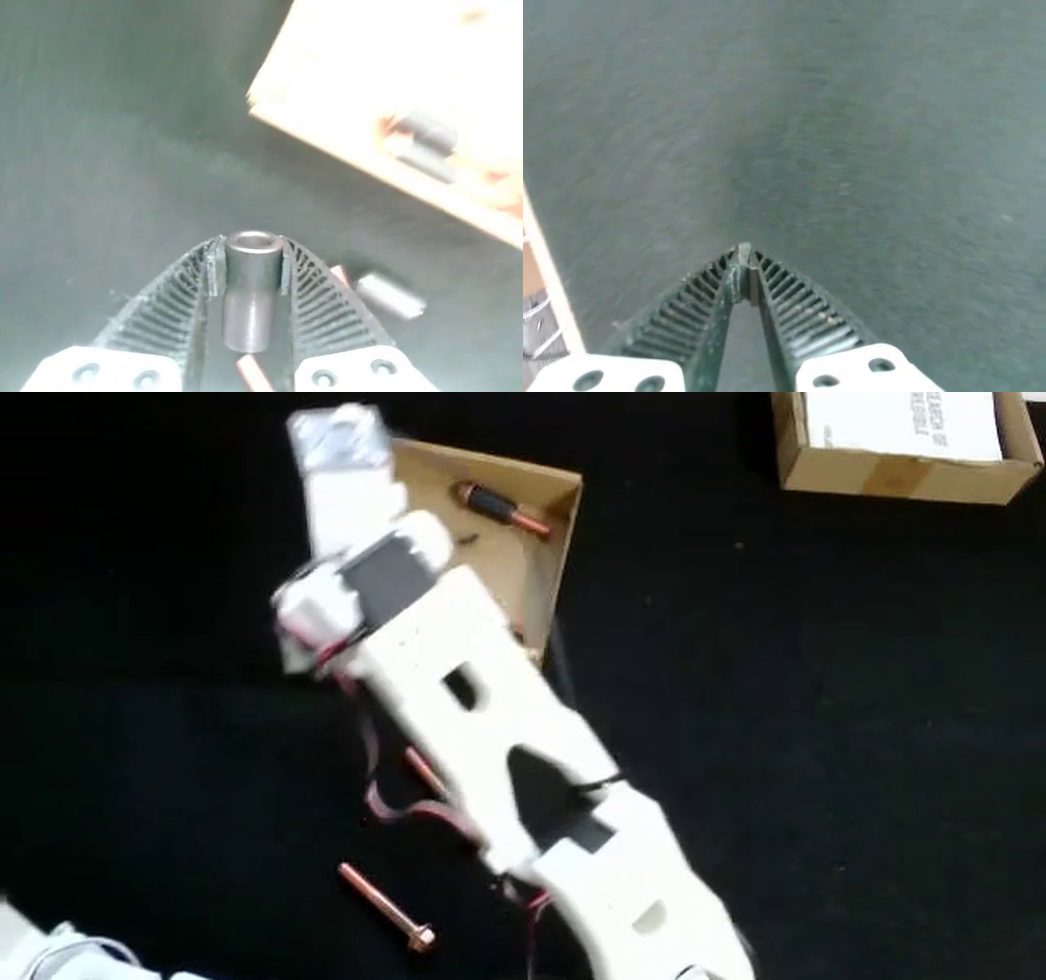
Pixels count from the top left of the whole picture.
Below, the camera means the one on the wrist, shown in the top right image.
1. camera distance: point x=1004, y=331 less than point x=587, y=259? Answer yes or no.
Yes
2. Distance from point x=1029, y=52 to point x=716, y=198?
5.6 inches
3. Say the depth of the black table at x=866, y=122.
6.1 inches
4. Find the depth of point x=992, y=101.
5.8 inches
